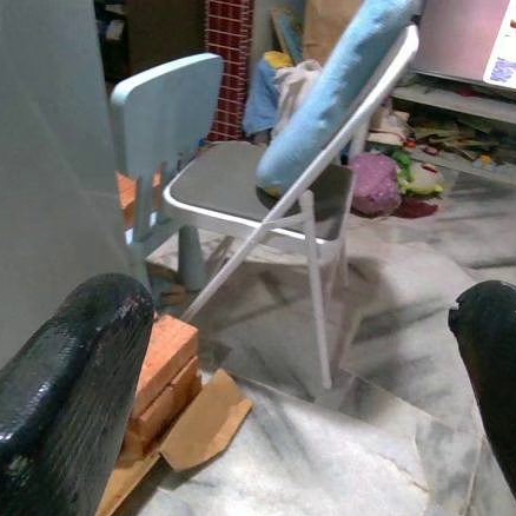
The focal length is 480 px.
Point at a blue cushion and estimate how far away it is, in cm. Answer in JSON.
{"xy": [378, 22], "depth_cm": 78.7}
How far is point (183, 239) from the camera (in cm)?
121.0
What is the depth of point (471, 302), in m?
0.098
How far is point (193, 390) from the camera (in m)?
0.996
